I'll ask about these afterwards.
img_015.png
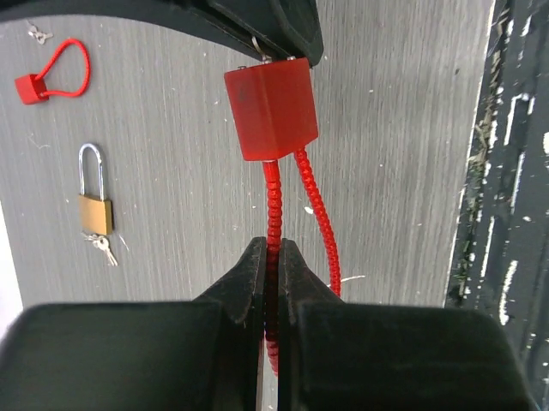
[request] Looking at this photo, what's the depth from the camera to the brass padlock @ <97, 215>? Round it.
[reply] 43 centimetres
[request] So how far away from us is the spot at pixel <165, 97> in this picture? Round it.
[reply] 35 centimetres
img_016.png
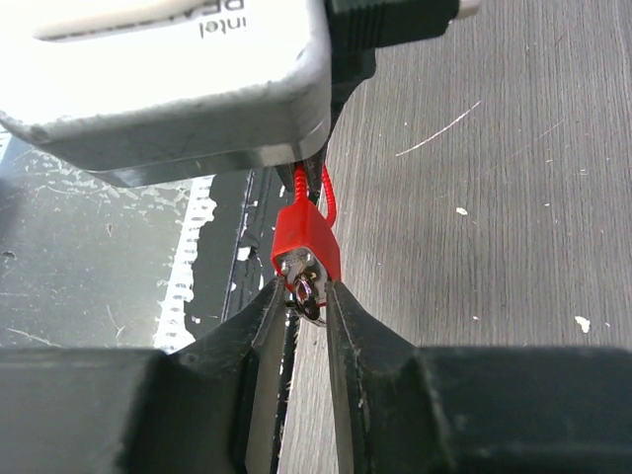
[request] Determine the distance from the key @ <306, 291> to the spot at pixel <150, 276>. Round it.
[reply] 27 centimetres
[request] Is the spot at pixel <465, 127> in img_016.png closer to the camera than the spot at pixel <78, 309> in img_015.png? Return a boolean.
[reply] False
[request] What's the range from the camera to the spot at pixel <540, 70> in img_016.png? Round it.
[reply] 30 centimetres
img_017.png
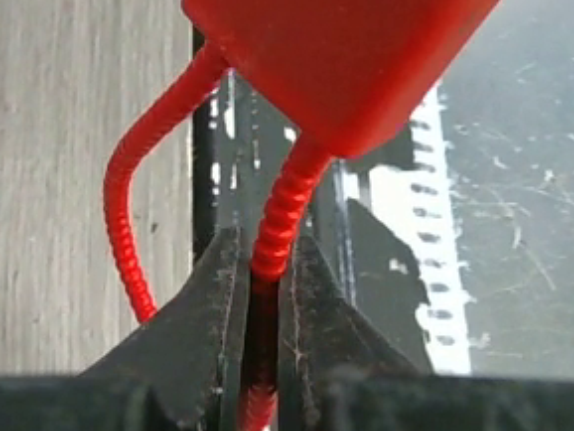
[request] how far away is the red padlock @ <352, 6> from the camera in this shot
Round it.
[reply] 9 centimetres
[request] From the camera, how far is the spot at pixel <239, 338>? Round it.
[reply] 9 centimetres
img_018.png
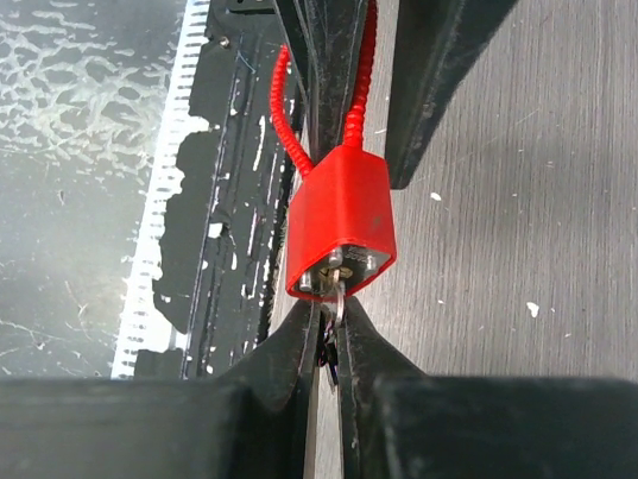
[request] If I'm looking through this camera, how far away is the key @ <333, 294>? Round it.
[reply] 12 centimetres
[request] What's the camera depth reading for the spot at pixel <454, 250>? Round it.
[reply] 34 centimetres
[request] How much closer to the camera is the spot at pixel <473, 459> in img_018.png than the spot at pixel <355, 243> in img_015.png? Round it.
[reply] 25 centimetres
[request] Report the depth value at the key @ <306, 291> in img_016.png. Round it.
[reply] 15 centimetres
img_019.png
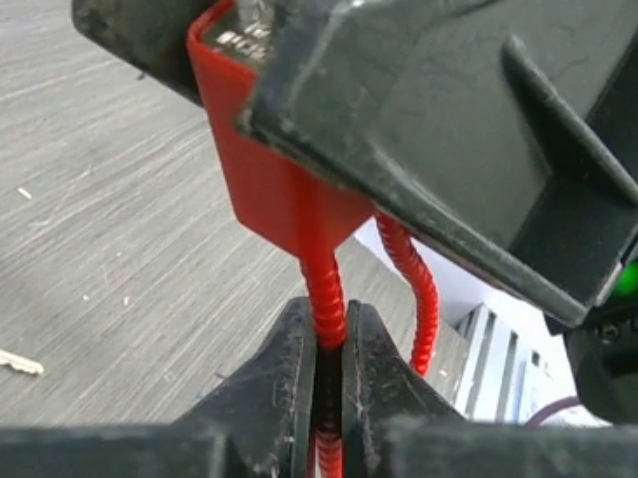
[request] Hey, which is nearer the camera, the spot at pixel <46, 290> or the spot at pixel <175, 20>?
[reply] The spot at pixel <175, 20>
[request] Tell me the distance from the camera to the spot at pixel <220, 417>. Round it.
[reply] 8 centimetres
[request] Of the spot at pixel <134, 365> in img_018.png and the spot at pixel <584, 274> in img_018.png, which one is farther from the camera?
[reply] The spot at pixel <134, 365> in img_018.png
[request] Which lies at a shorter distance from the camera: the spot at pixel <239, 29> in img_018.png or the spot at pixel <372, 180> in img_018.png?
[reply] The spot at pixel <372, 180> in img_018.png
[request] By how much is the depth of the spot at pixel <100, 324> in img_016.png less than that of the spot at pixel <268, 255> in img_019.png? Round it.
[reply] 14 centimetres
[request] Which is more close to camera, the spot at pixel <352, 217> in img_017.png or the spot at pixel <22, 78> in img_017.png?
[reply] The spot at pixel <22, 78> in img_017.png
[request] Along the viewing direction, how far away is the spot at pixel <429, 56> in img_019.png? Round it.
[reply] 7 centimetres
